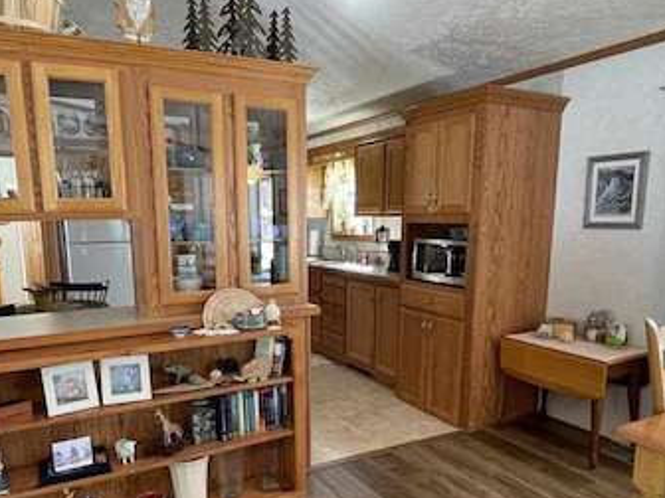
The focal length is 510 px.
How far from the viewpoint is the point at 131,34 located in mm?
2126

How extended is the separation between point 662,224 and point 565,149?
81 cm

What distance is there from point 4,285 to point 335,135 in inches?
166

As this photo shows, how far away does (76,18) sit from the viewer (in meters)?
3.00

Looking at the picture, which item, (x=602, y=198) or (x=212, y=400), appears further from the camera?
(x=602, y=198)

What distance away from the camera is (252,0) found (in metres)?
2.42

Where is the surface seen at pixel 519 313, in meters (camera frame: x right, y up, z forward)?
(1.26, -0.47, 3.56)

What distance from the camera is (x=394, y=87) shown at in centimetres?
441

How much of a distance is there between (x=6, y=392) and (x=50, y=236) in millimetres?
3288

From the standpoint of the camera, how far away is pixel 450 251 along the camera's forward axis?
3.59 meters

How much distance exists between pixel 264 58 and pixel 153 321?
1.35 meters

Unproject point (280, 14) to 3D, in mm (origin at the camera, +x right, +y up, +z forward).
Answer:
(-314, 1280, 2972)

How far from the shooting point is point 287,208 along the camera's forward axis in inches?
100

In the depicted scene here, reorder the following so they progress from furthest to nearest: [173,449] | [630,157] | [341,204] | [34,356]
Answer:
[341,204] → [630,157] → [173,449] → [34,356]

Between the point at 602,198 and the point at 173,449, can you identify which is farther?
the point at 602,198

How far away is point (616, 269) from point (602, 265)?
9 cm

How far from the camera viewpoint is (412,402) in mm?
3832

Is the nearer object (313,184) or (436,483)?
(436,483)

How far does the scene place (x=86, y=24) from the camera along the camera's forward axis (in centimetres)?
307

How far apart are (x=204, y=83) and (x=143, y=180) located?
0.51m

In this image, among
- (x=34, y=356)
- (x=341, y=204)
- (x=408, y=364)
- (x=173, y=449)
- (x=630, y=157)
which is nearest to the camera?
(x=34, y=356)

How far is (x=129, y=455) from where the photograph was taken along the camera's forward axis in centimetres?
205

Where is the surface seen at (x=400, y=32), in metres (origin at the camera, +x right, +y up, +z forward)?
(0.38, 1.25, 3.21)
